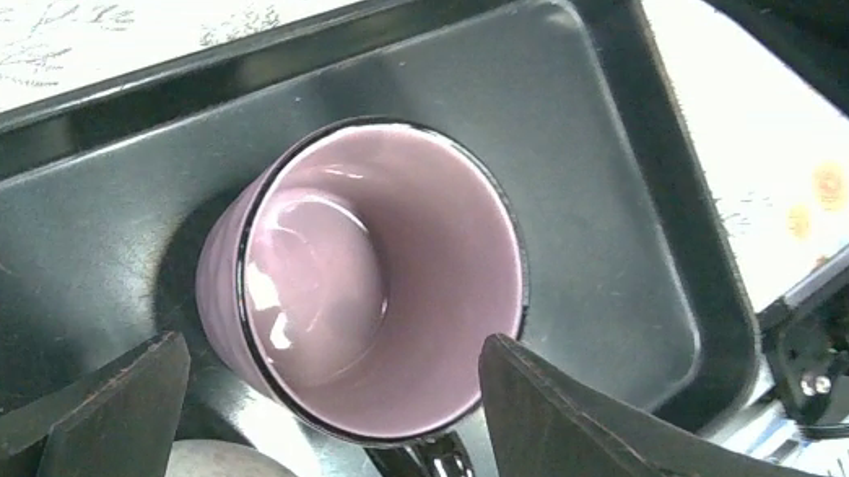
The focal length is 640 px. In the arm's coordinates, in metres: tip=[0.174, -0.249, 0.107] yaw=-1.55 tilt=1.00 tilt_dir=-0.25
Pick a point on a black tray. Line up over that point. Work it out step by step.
Black tray: at (12, 248)
Where the gripper would land: (236, 334)
Gap right in the image ≈ -0.077 m
Gap up in the image ≈ 0.030 m
Image right, in the arm's axes = (cos(yaw), sin(yaw)) = (cos(-1.55), sin(-1.55)) = (0.021, -1.000)
Image up, in the arm's axes = (-sin(yaw), cos(yaw)) = (1.000, 0.021)
Move = gap right × image right + gap up × image up = -0.077 × (0.021, -1.000) + 0.030 × (1.000, 0.021) = (0.028, 0.078) m
Goal = tip + move = (0.174, -0.249) + (0.028, 0.078) = (0.202, -0.171) m
Length of the move = √(0.028² + 0.078²) = 0.083 m
Lined up before moving (within 0.02 m)? 0.083 ≥ 0.02, so no
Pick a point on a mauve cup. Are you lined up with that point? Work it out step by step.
Mauve cup: at (363, 269)
Where the gripper would land: (236, 334)
Gap right in the image ≈ 0.050 m
Gap up in the image ≈ 0.025 m
Image right, in the arm's axes = (cos(yaw), sin(yaw)) = (cos(-1.55), sin(-1.55)) = (0.021, -1.000)
Image up, in the arm's axes = (-sin(yaw), cos(yaw)) = (1.000, 0.021)
Move = gap right × image right + gap up × image up = 0.050 × (0.021, -1.000) + 0.025 × (1.000, 0.021) = (0.026, -0.049) m
Goal = tip + move = (0.174, -0.249) + (0.026, -0.049) = (0.200, -0.298) m
Length of the move = √(0.026² + (-0.049)²) = 0.055 m
Lined up (within 0.02 m)? 0.055 ≥ 0.02, so no
